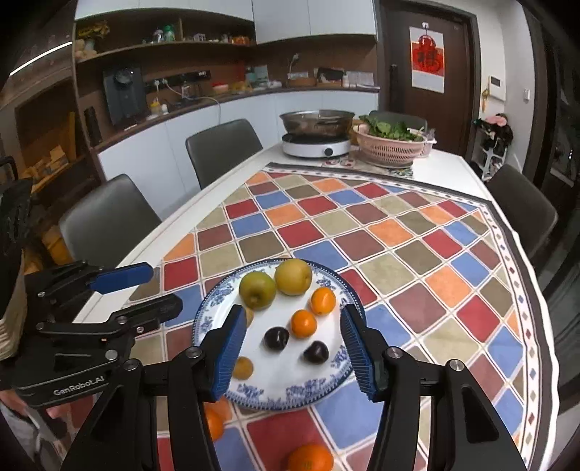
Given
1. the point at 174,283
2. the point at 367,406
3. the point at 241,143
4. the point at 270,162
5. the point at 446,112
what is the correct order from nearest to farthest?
the point at 367,406, the point at 174,283, the point at 270,162, the point at 241,143, the point at 446,112

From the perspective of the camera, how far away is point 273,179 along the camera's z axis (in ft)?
1.980

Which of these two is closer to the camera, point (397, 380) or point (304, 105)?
point (397, 380)

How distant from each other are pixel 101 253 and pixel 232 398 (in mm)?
751

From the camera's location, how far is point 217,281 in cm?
33.6

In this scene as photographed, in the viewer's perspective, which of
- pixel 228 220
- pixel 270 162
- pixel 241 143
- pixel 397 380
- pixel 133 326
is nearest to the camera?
pixel 397 380

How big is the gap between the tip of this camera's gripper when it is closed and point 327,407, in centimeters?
14.6

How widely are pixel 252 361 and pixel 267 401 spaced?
0.185 ft

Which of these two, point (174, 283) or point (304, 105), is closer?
point (174, 283)

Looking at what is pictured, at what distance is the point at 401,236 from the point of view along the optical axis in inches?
15.04

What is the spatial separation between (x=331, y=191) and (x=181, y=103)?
1.408 metres

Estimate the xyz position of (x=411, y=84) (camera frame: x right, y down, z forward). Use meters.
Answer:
(1.112, -1.548, 1.450)

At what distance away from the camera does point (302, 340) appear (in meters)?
0.251

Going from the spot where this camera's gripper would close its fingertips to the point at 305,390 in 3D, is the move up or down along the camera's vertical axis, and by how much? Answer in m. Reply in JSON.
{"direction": "down", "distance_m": 0.108}

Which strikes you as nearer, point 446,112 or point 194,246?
point 194,246

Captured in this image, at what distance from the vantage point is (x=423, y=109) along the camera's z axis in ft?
5.127

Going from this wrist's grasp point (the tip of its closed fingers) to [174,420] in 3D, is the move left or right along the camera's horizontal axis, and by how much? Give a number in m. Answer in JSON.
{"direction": "left", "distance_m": 0.034}

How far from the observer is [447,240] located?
36.2cm

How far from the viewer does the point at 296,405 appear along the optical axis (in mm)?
183

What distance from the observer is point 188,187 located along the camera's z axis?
1108mm

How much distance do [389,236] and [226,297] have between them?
298 mm

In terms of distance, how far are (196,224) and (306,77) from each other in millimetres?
1964

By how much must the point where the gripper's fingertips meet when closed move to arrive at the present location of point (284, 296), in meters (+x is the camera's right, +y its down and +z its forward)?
(-0.014, 0.028, 0.171)

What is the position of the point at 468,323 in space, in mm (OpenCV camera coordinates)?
(247, 105, 231)

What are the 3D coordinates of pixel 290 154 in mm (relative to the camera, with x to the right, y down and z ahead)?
(-10, -323, 716)

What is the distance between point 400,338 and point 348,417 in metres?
0.116

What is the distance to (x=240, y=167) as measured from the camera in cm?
71.6
